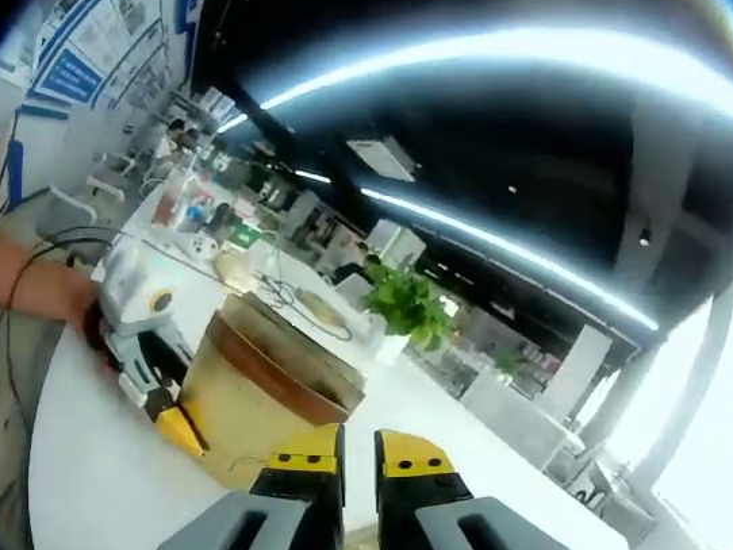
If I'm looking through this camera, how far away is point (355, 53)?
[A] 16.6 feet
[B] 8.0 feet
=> [B] 8.0 feet
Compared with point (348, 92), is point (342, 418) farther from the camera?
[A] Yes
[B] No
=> [B] No
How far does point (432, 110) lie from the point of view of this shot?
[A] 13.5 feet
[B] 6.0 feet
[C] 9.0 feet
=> [C] 9.0 feet
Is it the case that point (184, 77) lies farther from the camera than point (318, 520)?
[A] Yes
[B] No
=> [A] Yes
